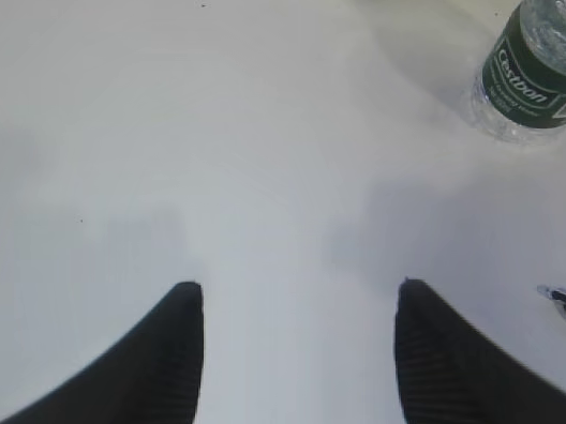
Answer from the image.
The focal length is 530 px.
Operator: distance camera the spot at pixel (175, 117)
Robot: about 32.6 cm
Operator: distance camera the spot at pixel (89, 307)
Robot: about 29.8 cm
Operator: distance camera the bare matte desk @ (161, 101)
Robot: about 32.9 cm
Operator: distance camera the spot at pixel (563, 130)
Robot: about 30.4 cm
